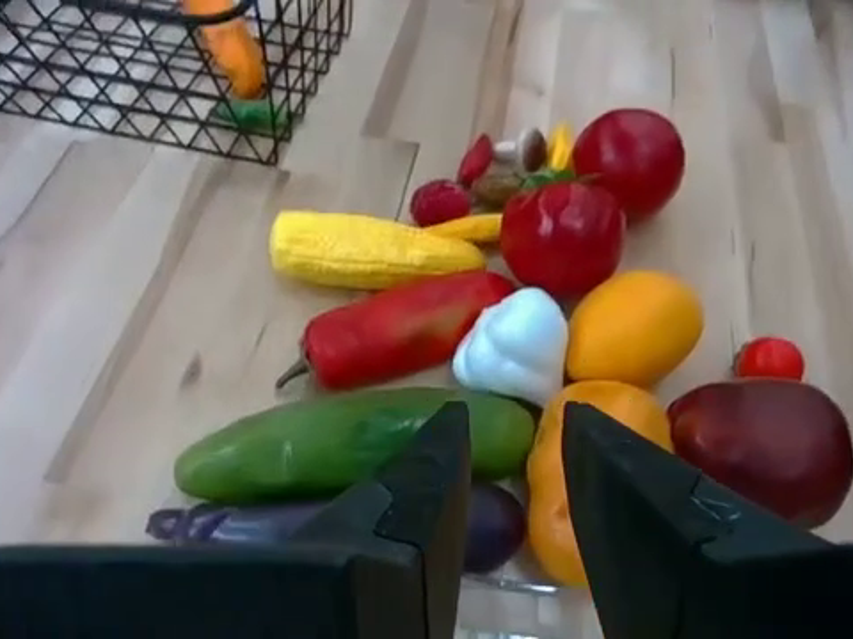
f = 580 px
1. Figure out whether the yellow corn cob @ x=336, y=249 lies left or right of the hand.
Left
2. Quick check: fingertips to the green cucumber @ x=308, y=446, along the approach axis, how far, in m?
0.122 meters
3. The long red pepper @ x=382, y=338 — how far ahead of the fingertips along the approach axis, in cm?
17.3 centimeters
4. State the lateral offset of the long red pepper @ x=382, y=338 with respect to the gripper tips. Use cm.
5.2 centimeters to the left
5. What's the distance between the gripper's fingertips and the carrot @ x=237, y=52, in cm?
40.3 centimeters
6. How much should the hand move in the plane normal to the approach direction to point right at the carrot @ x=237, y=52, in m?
0.174 meters to the left / 0.099 meters up
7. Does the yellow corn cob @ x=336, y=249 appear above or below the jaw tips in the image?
Above
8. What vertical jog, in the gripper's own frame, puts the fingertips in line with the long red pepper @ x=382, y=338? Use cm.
5.0 centimeters down
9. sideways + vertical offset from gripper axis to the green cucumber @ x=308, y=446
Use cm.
7.9 centimeters to the left / 8.1 centimeters down
